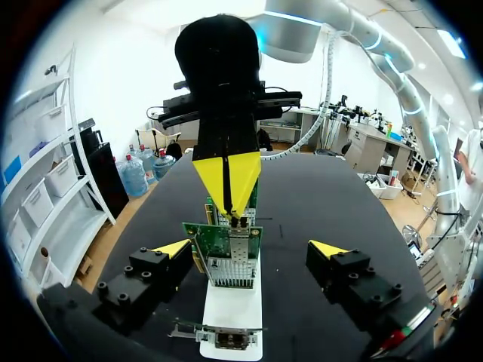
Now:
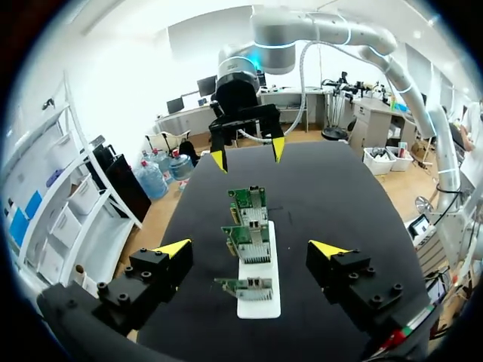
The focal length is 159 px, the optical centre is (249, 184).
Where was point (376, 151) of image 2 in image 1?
[367, 177]
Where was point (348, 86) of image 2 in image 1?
[346, 109]
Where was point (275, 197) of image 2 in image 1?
[265, 206]
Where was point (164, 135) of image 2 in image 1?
[153, 132]
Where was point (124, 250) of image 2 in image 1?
[93, 244]
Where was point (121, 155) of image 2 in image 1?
[107, 143]
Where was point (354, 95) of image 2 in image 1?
[351, 119]
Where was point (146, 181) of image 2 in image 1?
[128, 176]
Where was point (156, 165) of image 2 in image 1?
[140, 162]
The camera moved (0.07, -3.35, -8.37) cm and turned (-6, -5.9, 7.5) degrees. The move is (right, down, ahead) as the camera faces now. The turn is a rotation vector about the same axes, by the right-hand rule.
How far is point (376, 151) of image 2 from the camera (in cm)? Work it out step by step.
Match in image 1: (367, 177)
Lens distortion: too large to triangulate
Depth by eye ~ 150.5 cm
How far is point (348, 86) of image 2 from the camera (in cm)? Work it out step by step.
Match in image 1: (346, 109)
Lens distortion: too large to triangulate
Depth by eye ~ 145.0 cm
